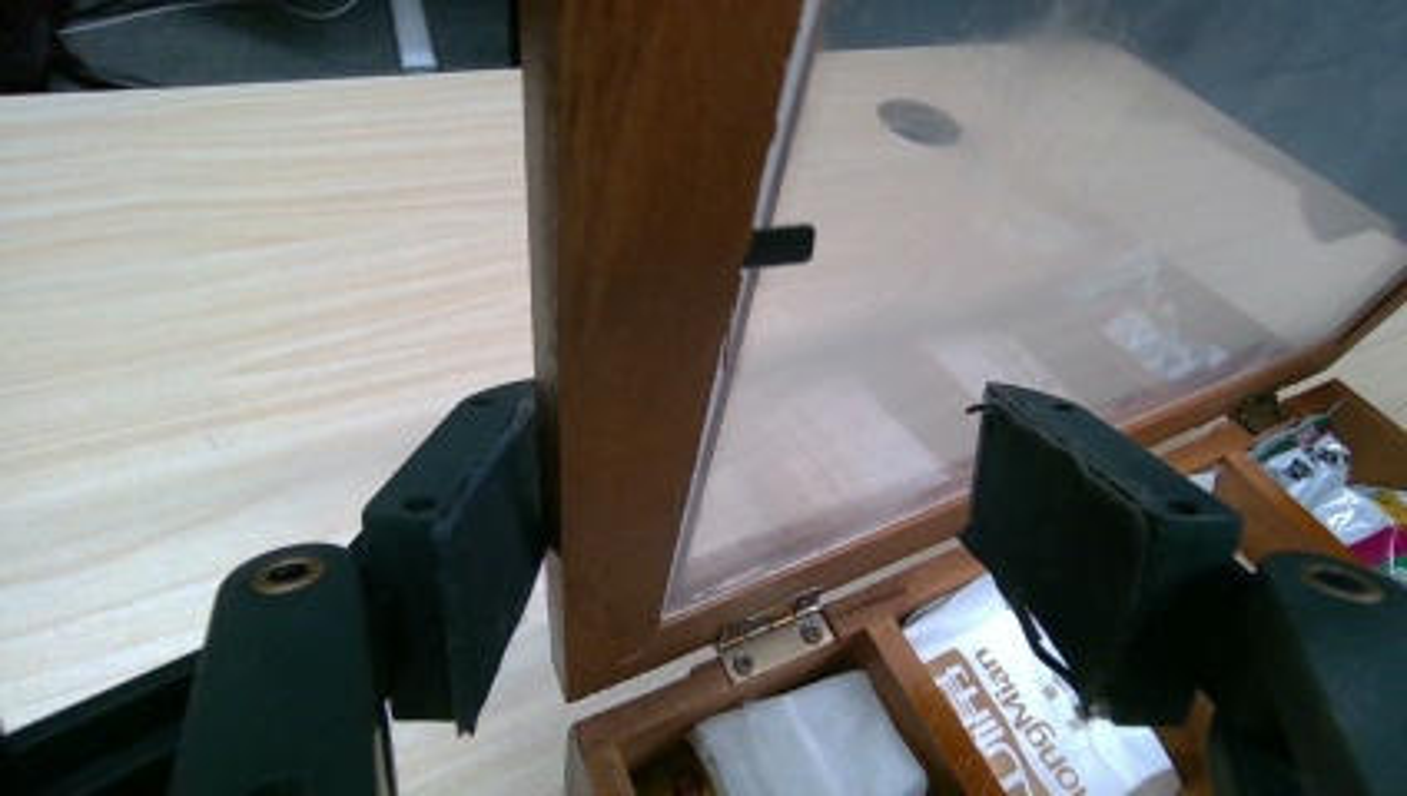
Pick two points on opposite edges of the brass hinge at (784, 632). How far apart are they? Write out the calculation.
Actual size ≈ 2.3 cm
Opposite edges: (724, 658), (822, 616)
Size in the image = sqrt((822 - 724)^2 + (658 - 616)^2) = 107 px
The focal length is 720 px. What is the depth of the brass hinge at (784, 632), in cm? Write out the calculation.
Depth = focal length * actual size / size in the image = 720 * 2.3 / 107 = 15.5 cm
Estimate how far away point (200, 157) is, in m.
0.29
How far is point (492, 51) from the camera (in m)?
1.64
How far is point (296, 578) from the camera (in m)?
0.07
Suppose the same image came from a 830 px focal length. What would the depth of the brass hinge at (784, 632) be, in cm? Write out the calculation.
Depth = focal length * actual size / size in the image = 830 * 2.3 / 107 = 17.8 cm
